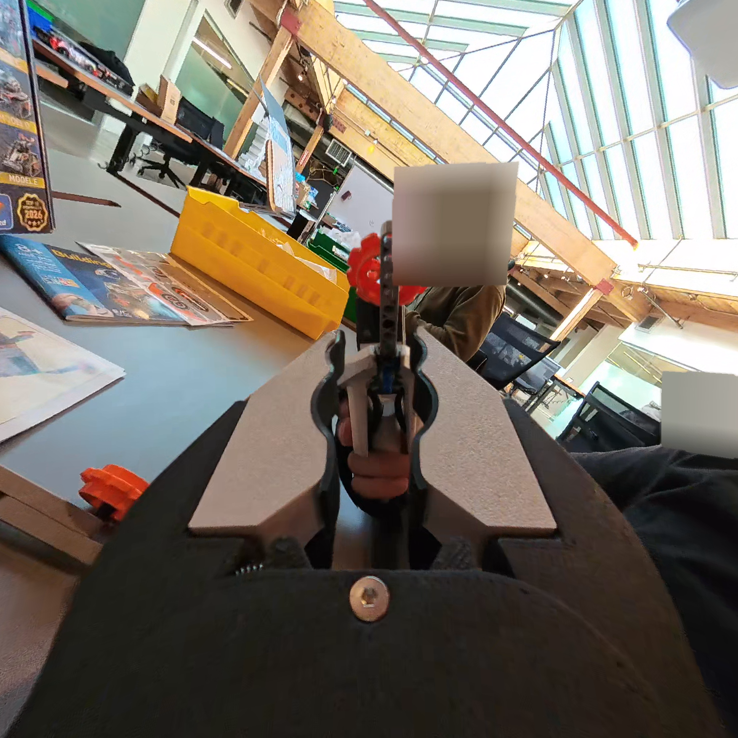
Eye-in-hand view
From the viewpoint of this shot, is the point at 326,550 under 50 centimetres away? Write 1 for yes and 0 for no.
1
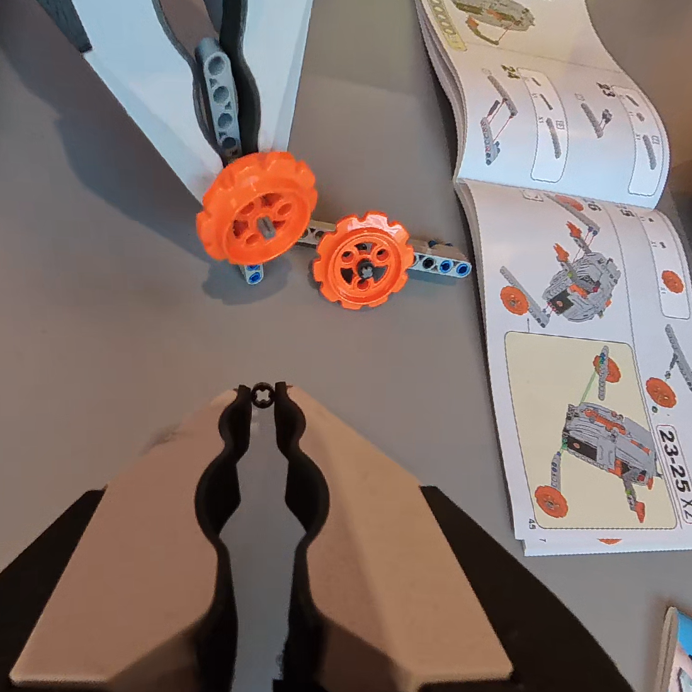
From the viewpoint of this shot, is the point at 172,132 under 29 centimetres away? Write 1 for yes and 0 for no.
1
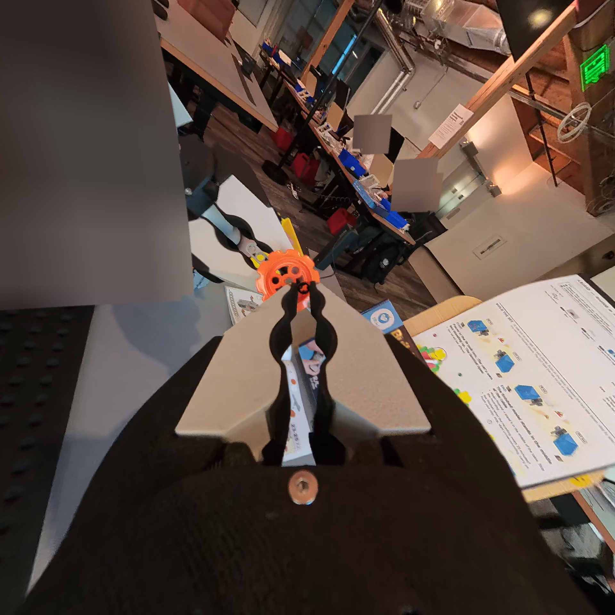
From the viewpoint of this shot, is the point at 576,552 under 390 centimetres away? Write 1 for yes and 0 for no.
1
